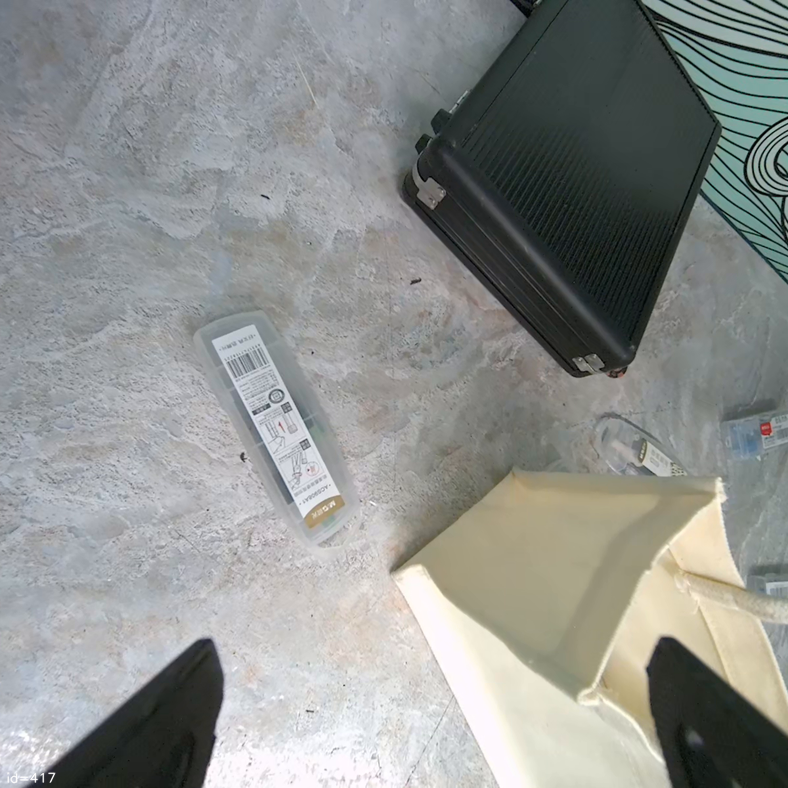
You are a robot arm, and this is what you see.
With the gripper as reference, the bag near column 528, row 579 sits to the right.
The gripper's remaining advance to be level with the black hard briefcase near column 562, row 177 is 11.7 inches.
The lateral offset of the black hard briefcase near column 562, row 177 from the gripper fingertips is 3.7 inches right.
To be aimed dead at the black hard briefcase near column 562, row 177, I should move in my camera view up.
